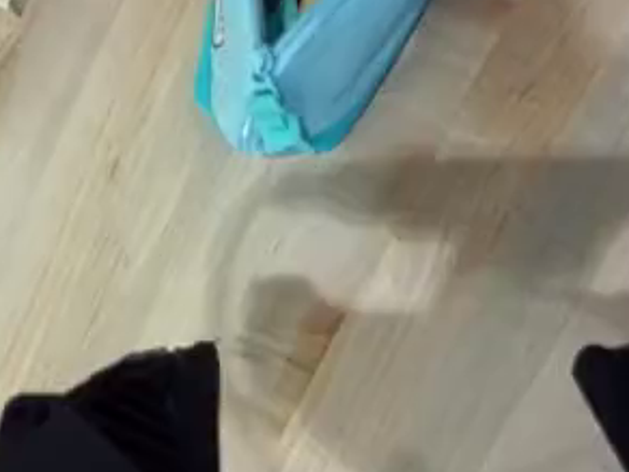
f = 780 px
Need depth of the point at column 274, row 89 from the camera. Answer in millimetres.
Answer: 317
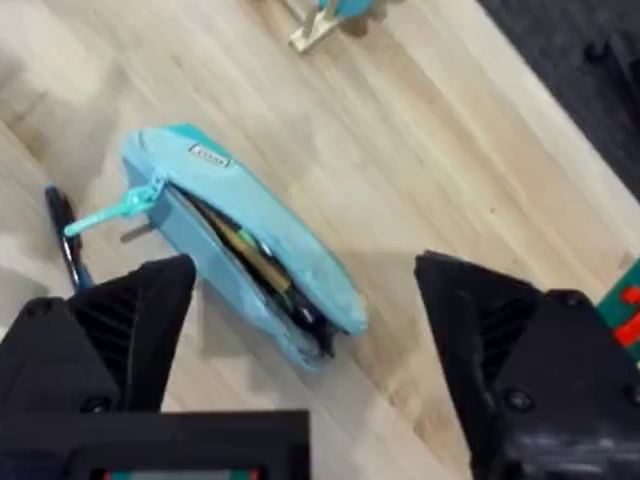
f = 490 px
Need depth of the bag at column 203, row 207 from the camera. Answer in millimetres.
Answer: 341
